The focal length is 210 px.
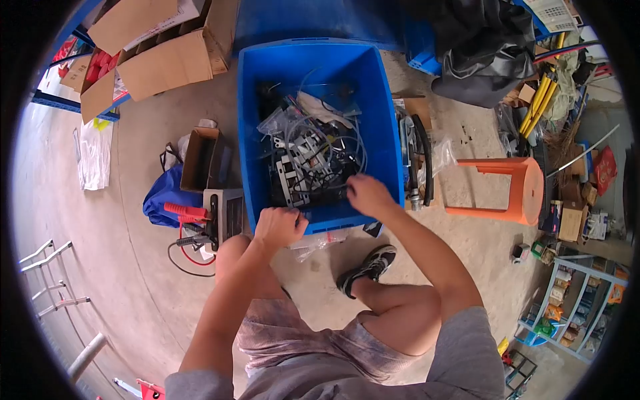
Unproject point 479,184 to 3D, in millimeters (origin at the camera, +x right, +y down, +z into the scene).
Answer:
(972, -74, 1036)

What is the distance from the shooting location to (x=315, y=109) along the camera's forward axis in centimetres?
75.7

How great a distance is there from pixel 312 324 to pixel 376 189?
76.6cm

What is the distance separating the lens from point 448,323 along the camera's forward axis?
0.826 feet

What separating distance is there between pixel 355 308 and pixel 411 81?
3.910 feet

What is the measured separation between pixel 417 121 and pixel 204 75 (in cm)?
82.3

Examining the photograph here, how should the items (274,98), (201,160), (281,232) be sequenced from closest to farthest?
(281,232)
(201,160)
(274,98)

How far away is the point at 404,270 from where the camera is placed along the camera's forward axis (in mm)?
943

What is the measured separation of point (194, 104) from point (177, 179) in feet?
1.123

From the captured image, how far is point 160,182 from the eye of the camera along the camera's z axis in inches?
24.53

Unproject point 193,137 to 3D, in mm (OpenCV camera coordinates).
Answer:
(-439, -192, 559)

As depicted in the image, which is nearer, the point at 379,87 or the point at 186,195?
the point at 379,87

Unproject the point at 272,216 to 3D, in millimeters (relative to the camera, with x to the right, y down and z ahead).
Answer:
(-122, 47, 457)

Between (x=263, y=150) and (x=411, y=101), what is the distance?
709 mm

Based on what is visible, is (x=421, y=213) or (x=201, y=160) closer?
(x=201, y=160)

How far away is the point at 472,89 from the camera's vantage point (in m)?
0.578

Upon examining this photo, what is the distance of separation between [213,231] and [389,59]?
3.584 ft

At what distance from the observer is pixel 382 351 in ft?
1.273

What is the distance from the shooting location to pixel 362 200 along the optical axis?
1.611 ft

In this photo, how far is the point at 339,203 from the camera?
2.605 ft

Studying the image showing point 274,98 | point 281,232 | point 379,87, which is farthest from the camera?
point 274,98

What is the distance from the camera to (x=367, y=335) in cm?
44.8

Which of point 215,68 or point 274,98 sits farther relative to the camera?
point 274,98
